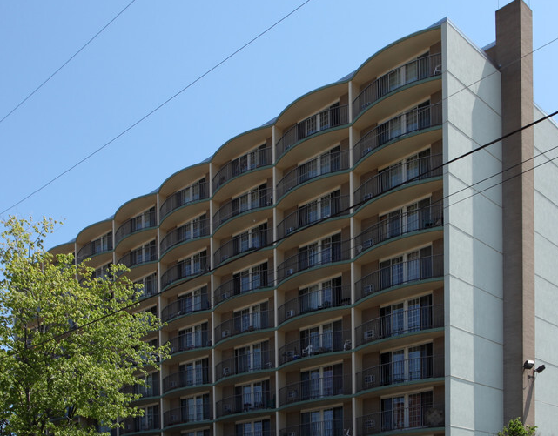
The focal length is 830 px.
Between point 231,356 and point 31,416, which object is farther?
point 231,356

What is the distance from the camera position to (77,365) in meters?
31.6

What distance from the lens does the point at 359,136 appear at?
1768 inches

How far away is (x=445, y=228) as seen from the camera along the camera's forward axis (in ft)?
125

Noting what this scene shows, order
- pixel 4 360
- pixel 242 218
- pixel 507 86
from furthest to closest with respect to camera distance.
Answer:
pixel 242 218, pixel 507 86, pixel 4 360

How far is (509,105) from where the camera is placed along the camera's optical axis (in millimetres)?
43434

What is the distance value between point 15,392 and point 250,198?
24876 millimetres

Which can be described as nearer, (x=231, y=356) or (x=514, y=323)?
(x=514, y=323)

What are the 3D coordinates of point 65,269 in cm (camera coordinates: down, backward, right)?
(215, -3465, -894)

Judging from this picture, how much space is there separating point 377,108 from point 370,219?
18.9 feet

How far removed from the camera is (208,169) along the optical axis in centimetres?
5667

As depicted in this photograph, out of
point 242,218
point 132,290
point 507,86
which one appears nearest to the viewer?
point 132,290

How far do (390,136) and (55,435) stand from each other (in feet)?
72.8

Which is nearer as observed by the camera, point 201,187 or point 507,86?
point 507,86

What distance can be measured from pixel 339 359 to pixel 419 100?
14041 millimetres

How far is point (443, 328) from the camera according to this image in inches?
1477

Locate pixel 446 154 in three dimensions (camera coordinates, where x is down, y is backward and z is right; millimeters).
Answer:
(-2929, -38887, 7744)

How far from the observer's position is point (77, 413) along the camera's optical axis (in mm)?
32794

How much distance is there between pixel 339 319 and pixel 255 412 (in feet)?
25.9

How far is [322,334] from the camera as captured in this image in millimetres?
45395

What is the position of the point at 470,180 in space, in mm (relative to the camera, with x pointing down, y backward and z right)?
(-1774, -40028, 9148)

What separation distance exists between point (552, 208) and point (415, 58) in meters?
12.0

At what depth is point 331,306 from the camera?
4474cm
